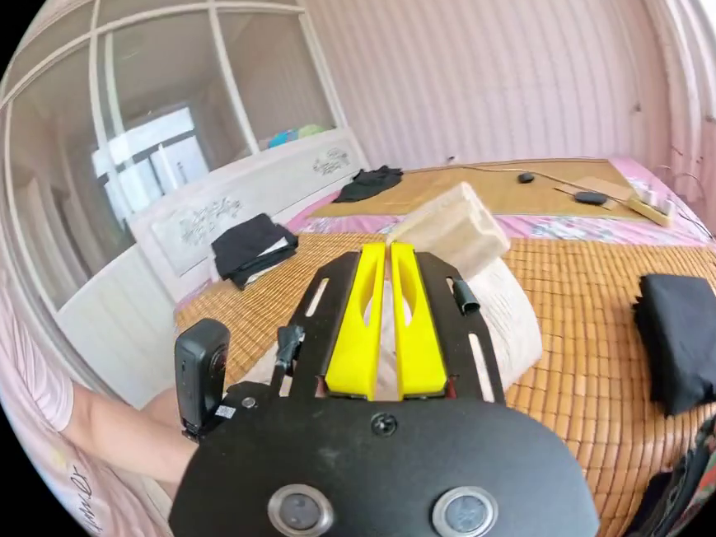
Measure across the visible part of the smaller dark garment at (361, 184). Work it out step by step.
Real size ~ 45.5 cm
Opposite edges: (340, 190), (402, 175)
Size in the image = sqrt((402 - 340)**2 + (190 - 175)**2) = 64 px
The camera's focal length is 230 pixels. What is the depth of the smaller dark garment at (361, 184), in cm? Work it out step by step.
Distance = focal length * real size / size in the image = 230 * 45.5 / 64 = 163.5 cm
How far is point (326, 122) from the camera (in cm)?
186.2
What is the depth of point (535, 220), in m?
0.69
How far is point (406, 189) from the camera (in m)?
1.39
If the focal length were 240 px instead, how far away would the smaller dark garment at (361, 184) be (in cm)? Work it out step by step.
Distance = focal length * real size / size in the image = 240 * 45.5 / 64 = 170.6 cm
